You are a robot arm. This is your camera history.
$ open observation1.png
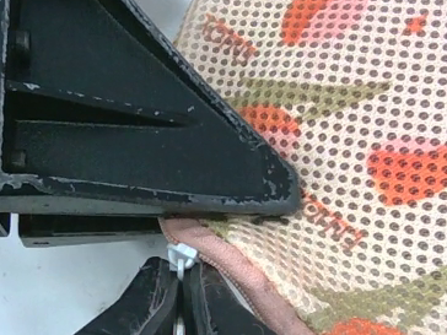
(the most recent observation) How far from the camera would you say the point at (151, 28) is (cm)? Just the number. 13.9
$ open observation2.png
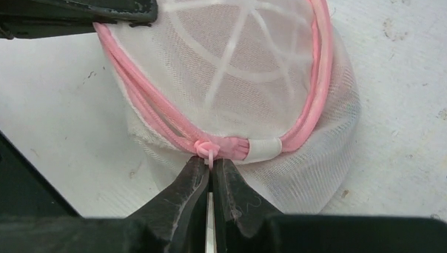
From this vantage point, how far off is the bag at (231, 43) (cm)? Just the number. 16.9
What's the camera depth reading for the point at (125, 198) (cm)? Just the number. 28.7
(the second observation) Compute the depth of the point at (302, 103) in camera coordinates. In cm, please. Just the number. 18.3
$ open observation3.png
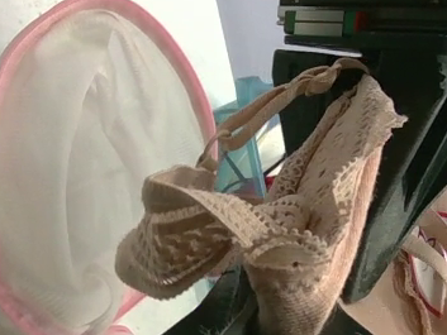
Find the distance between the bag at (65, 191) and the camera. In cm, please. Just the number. 26.6
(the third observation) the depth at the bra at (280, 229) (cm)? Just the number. 9.2
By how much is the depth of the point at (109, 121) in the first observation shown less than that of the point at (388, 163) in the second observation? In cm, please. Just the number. 12.1
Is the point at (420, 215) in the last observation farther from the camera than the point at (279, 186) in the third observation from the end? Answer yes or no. Yes.
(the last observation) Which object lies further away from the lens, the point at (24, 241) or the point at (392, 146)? point at (24, 241)
